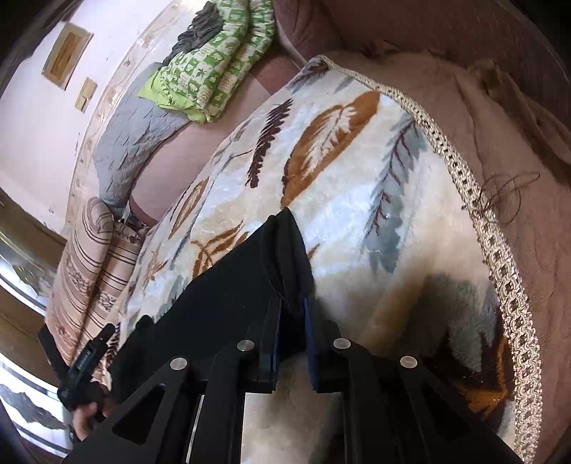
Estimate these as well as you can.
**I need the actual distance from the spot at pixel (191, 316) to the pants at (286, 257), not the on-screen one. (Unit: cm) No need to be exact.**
approx. 12 cm

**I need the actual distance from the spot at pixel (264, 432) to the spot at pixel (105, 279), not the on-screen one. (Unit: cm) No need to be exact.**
approx. 76 cm

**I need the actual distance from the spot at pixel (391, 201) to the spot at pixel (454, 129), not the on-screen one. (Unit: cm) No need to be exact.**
approx. 8 cm

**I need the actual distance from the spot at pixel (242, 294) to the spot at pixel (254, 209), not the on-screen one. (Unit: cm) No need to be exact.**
approx. 11 cm

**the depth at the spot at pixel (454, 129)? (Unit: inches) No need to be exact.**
approx. 4 in

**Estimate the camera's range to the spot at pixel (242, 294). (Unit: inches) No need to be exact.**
approx. 6 in

